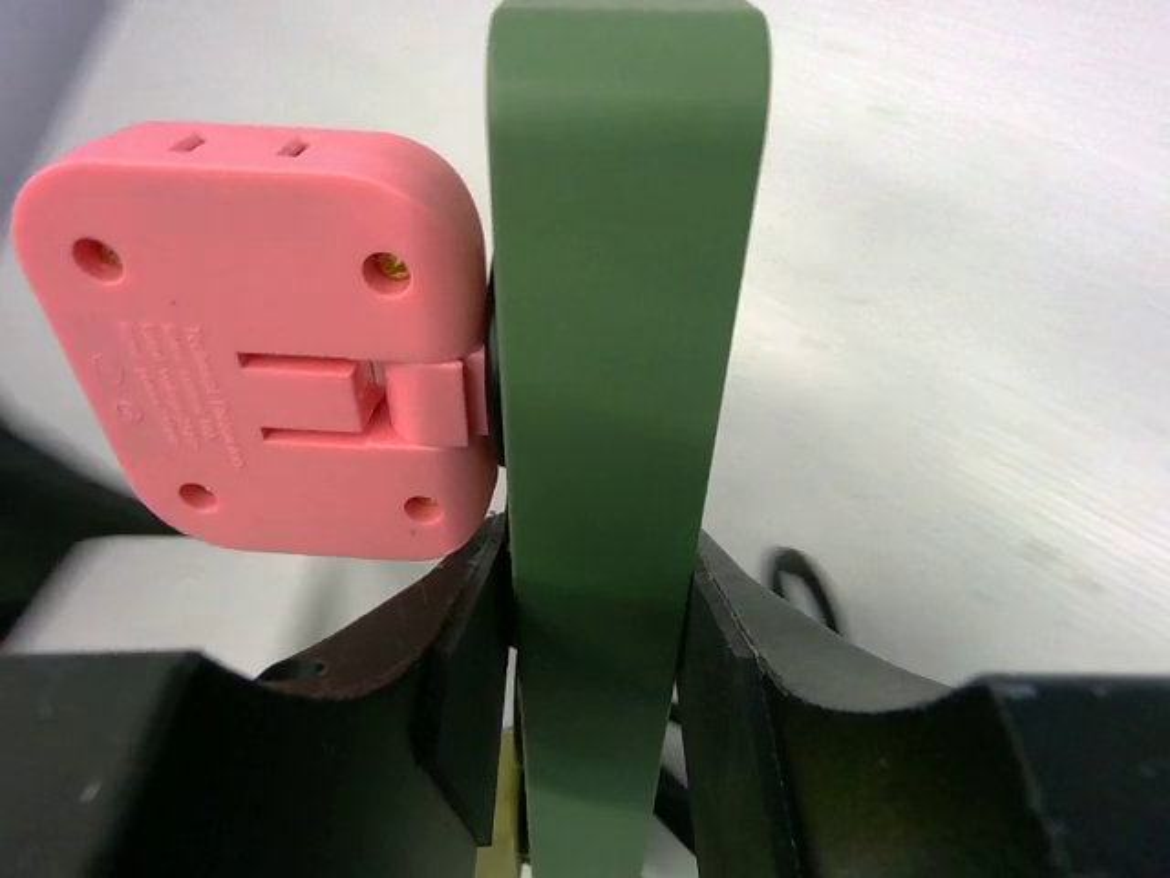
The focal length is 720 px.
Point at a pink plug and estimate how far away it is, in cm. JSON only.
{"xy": [262, 297], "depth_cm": 8.9}
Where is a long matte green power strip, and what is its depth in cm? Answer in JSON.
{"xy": [627, 108], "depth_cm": 7.2}
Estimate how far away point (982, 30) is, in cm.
24.8
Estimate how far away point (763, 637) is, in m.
0.085
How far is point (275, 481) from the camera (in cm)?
10.7
